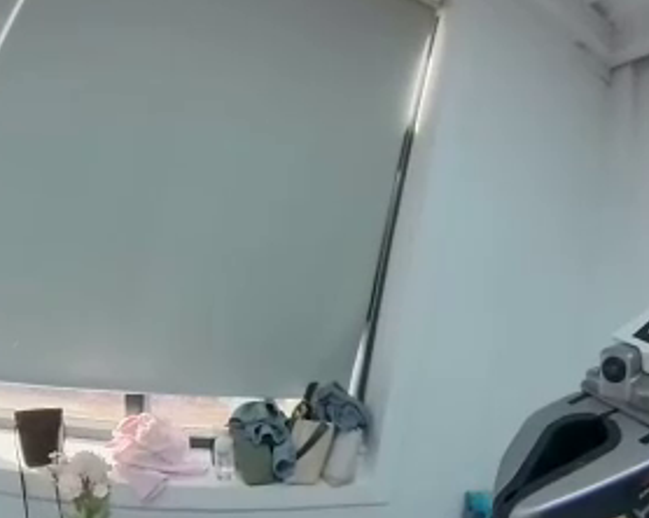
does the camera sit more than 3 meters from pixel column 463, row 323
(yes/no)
no

